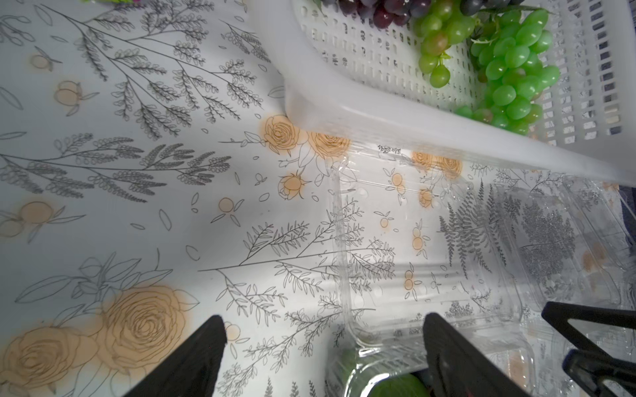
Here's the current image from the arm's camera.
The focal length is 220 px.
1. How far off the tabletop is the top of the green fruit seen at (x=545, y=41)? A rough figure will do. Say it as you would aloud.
Seventy-two millimetres.
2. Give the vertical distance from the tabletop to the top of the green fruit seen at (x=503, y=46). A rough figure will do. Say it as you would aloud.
Fifty-five millimetres.
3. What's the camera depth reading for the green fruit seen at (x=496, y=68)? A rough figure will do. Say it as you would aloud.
Two hundred thirty-one millimetres.
